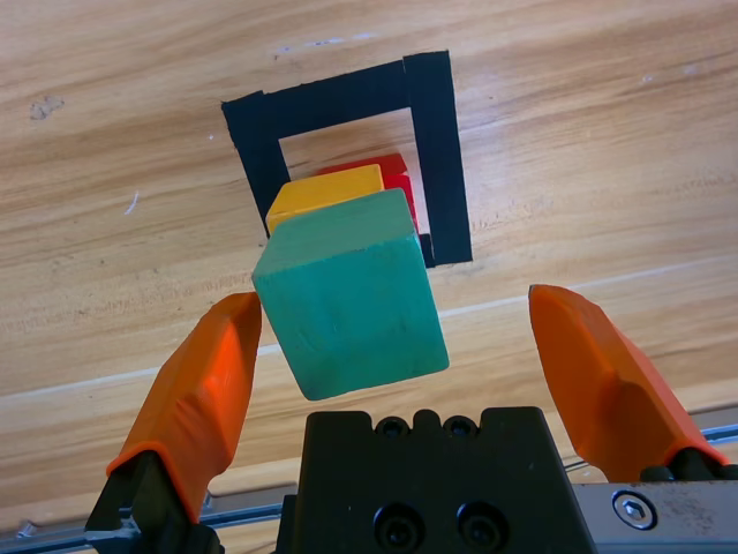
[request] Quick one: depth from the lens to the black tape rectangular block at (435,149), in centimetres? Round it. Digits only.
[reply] 21
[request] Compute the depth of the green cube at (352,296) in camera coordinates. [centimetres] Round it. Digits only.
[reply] 11
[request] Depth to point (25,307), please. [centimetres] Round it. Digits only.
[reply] 25
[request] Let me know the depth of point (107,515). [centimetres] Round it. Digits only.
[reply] 7
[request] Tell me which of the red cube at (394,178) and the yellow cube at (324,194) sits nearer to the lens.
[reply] yellow cube
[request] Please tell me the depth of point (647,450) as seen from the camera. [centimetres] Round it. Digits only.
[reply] 9
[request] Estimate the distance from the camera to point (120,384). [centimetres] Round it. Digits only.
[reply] 27
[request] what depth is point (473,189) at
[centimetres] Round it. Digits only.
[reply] 22
